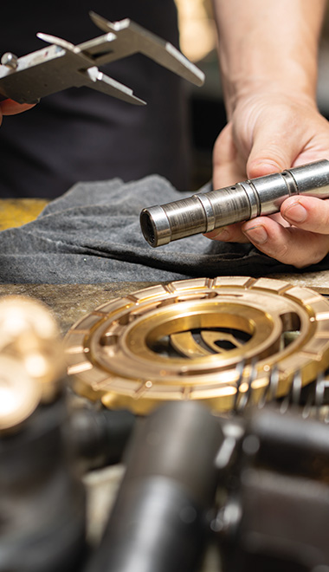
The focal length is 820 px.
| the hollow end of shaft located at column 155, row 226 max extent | 0.9 inches. |
